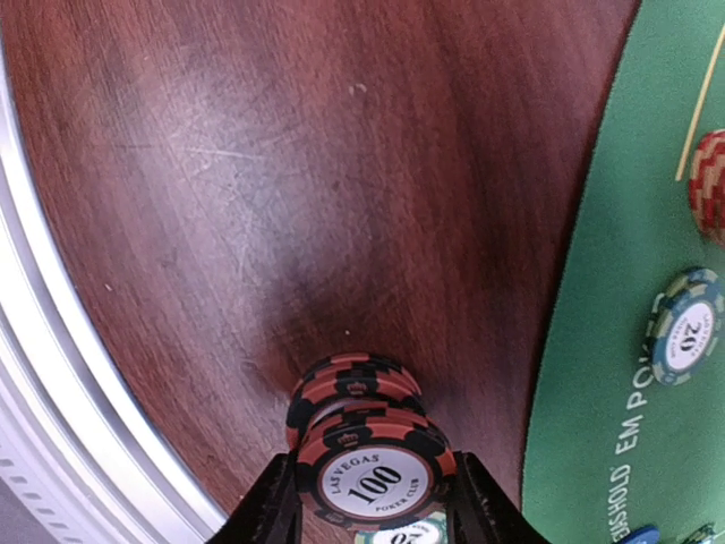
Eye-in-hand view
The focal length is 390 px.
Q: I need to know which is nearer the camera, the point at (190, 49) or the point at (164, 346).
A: It looks like the point at (190, 49) is nearer.
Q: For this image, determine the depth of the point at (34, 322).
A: Estimated at 0.096 meters.
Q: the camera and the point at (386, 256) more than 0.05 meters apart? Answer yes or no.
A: Yes
